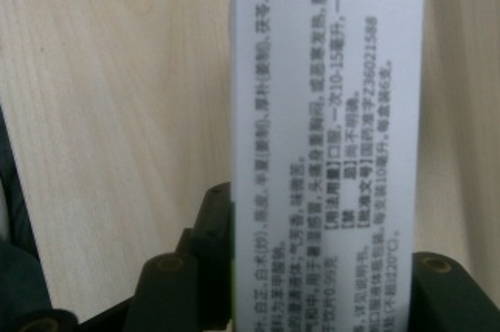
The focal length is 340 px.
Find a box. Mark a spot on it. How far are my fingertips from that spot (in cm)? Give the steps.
Where the fingertips would meet: pixel (277, 205), depth ≈ 11.2 cm
Box: pixel (325, 155), depth ≈ 5.8 cm
Ahead = object depth - fingertip depth = 5.8 - 11.2 = -5.4 cm
Right of the fingertips ≈ 0.4 cm
Down from the fingertips ≈ -1.2 cm
Straight-line distance = √(ahead² + right² + down²) = √((-5.4)² + 0.4² + (-1.2)²) = 5.5 cm
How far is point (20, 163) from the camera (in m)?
0.139
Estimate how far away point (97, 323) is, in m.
0.068
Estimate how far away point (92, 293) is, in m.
0.148
